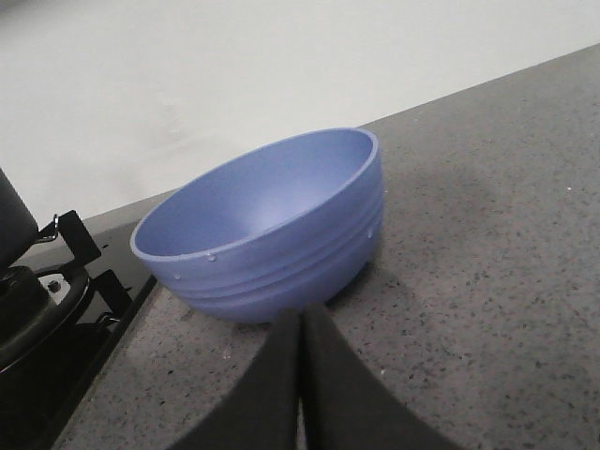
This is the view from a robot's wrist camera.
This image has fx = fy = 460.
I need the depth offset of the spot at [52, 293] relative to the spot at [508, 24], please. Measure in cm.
-12.2 centimetres
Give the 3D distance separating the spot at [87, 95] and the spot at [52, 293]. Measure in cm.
28.0 centimetres
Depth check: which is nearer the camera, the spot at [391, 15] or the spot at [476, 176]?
The spot at [476, 176]
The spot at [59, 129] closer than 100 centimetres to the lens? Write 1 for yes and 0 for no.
1
